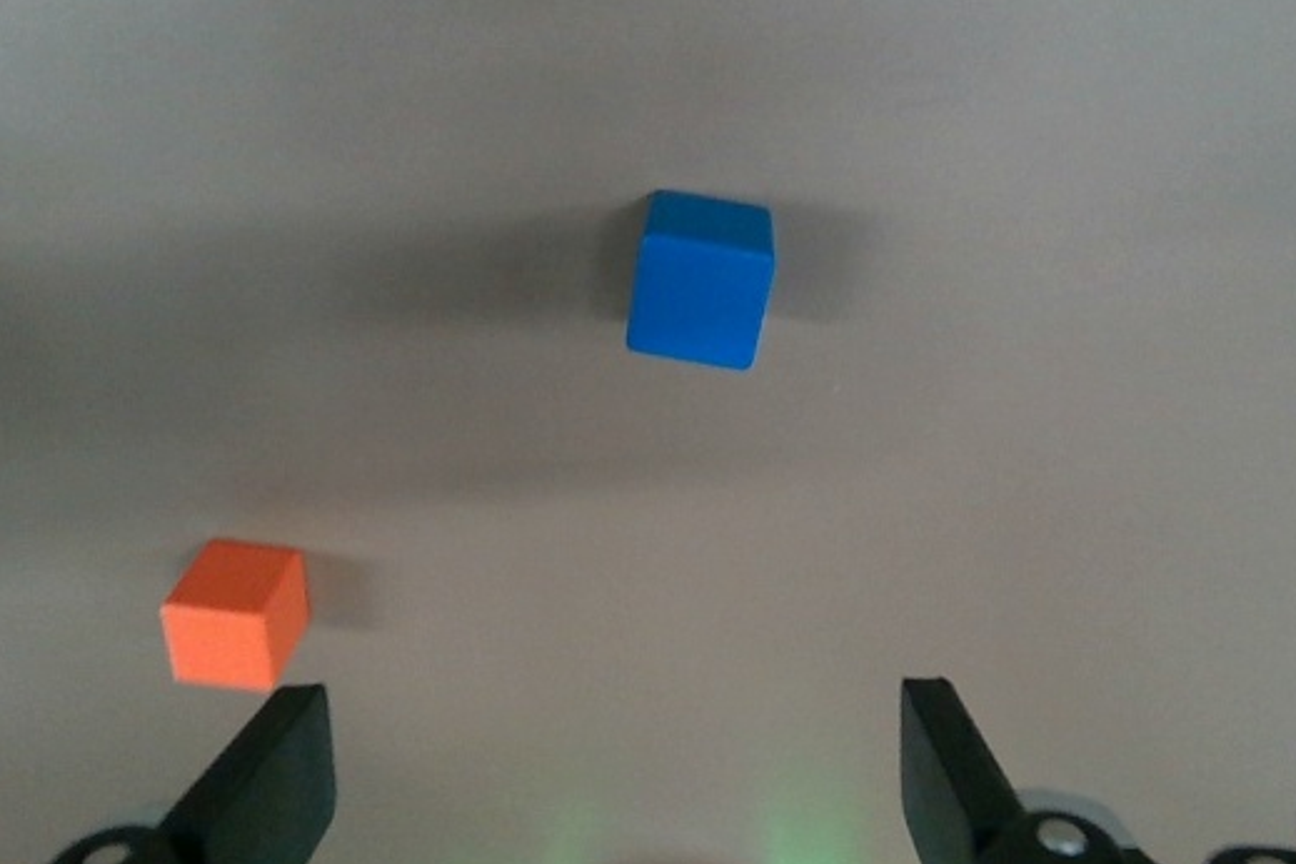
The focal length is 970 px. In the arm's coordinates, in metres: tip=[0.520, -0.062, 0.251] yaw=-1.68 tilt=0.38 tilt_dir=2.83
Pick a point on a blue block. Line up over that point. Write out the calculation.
Blue block: at (705, 270)
Spot straight below the gripper: (692, 226)
Gap right in the image ≈ 0.005 m
Gap up in the image ≈ -0.012 m
Image right, in the arm's axes = (cos(yaw), sin(yaw)) = (cos(-1.68), sin(-1.68)) = (-0.109, -0.994)
Image up, in the arm's axes = (-sin(yaw), cos(yaw)) = (0.994, -0.109)
Move = gap right × image right + gap up × image up = 0.005 × (-0.109, -0.994) + (-0.012) × (0.994, -0.109) = (-0.012, -0.004) m
Goal = tip + move = (0.520, -0.062) + (-0.012, -0.004) = (0.508, -0.066) m
Distance to move = √((-0.012)² + (-0.004)²) = 0.013 m
Lined up before moving (within 0.02 m)? 0.013 < 0.02, so yes
